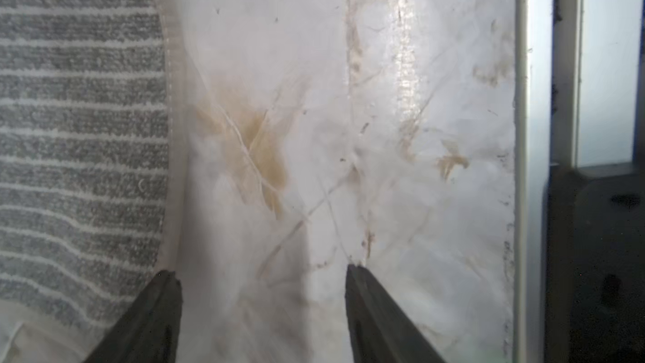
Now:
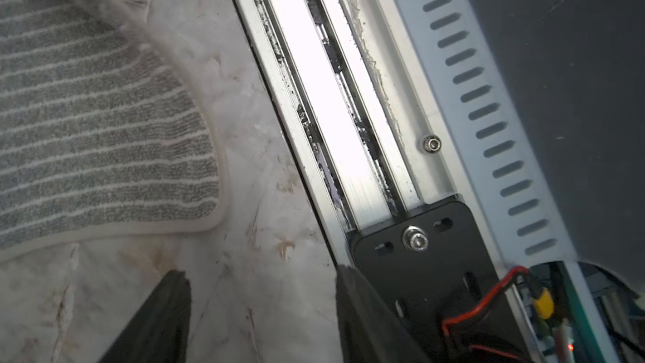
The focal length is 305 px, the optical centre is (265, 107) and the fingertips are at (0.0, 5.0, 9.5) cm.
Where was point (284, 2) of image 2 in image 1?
out of view
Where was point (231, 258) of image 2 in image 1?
[365, 160]
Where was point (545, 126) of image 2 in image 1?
out of view
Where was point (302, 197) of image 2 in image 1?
[506, 97]
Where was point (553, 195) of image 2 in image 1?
out of view
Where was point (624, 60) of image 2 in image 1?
out of view
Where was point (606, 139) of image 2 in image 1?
out of view
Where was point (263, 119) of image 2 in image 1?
out of view
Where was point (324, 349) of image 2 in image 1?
[457, 306]
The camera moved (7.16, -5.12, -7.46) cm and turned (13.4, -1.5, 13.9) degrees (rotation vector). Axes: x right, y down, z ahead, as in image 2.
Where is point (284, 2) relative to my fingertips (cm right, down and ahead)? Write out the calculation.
Same point in image 1: out of view, so can't triangulate
Estimated depth ≈ 19.2 cm
Right of the camera ≈ 1.2 cm
Down from the camera ≈ -6.2 cm
From the fingertips = (right, down, depth) - fingertips = (1.2, -6.2, 19.2) - (0.0, 5.0, 9.5) = (1.2, -11.2, 9.7) cm
Would closing now pinch that exact spot? no
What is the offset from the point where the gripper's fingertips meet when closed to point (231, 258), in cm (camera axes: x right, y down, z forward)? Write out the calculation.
Same point in image 1: (365, 160)
Lens distortion: small
With the camera's turn undone = (365, 160) rotated by (-13.4, 1.5, -13.9) degrees = (400, 209)
Shift in x = 400 - 231 = 169 px
Pixels from centre = 400 - 265 = 135 px
Depth = (focal length * move right - pixels from centre * move ahead) / shift = (305 * 7.16 - 135 * (-7.46)) / 169 = (2183.8 - (-1007.1)) / 169 = 3190.9 / 169 = 18.9 cm
Right of the camera ≈ -2.1 cm
Down from the camera ≈ 8.8 cm
From the fingertips = (right, down, depth) - fingertips = (-2.1, 8.8, 18.9) - (0.0, 5.0, 9.5) = (-2.1, 3.8, 9.4) cm
Would closing now pinch that exact spot? no
